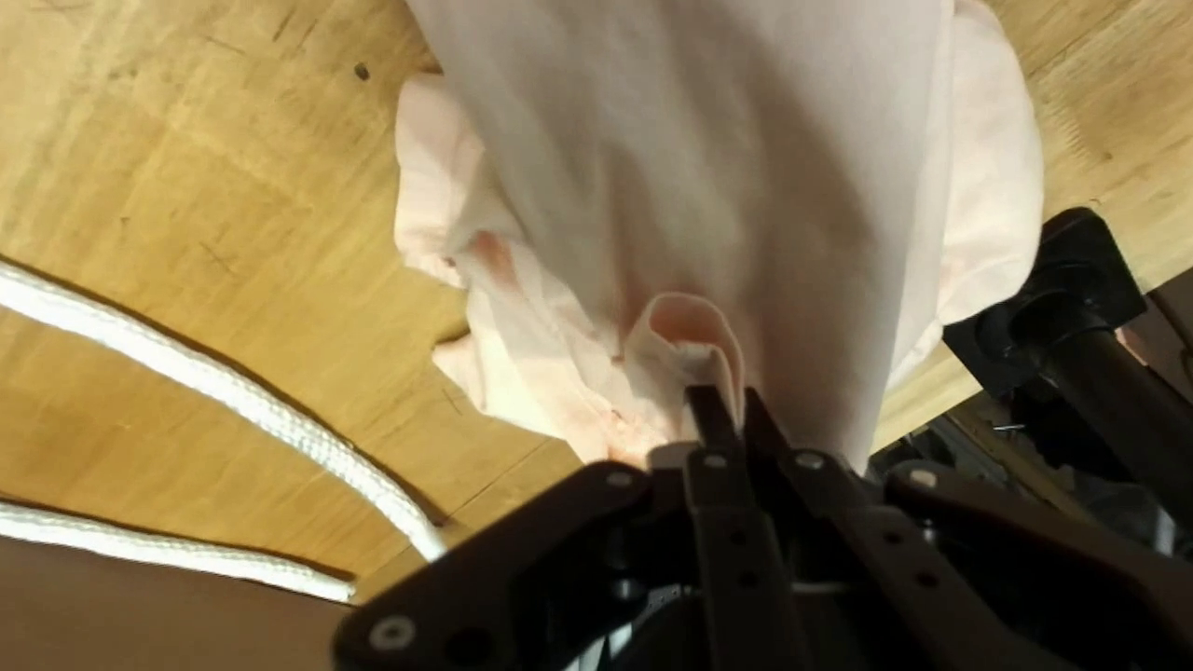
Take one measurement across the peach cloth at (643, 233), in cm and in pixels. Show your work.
Actual span ≈ 21.9 cm
Edges: (396, 233), (1037, 233)
Apparent span = 1037 - 396 = 641 px
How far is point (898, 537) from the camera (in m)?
0.098
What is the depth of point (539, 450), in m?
0.343
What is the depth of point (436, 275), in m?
0.254
